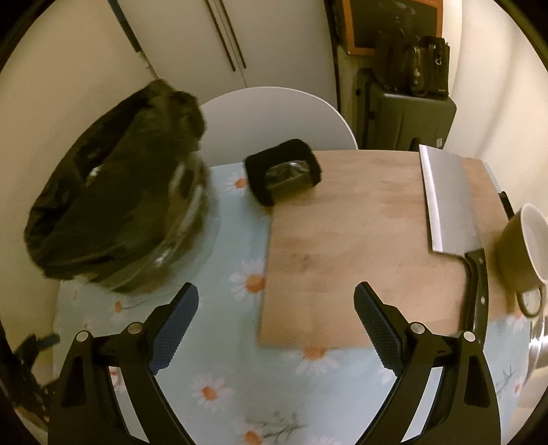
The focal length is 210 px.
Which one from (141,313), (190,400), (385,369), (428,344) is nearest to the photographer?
(428,344)

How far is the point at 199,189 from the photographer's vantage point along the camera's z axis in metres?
0.214

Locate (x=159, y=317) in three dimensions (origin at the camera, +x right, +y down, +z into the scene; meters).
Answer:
(-0.048, 0.038, 0.075)

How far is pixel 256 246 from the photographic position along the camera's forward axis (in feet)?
0.833

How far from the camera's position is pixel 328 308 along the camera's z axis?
0.187m

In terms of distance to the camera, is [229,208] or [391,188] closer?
[391,188]

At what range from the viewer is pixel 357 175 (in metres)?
0.248

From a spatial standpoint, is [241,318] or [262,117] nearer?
[241,318]

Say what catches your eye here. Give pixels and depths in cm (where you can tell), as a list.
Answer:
- cleaver [449, 202]: 19.5 cm
- small black container [284, 171]: 21.5 cm
- olive mug [521, 253]
- wooden cutting board [360, 240]: 21.0 cm

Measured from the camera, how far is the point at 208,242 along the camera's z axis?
0.263 metres

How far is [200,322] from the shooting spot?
223 millimetres

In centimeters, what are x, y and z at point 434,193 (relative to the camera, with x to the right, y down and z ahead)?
(20.2, -4.2, 20.6)

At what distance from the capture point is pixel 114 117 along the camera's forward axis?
214 mm

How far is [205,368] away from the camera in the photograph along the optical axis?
0.195 meters

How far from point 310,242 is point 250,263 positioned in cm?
7.5

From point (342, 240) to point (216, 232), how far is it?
6.30 inches

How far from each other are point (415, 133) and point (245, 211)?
73.8cm

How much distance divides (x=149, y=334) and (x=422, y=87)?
32.93 inches
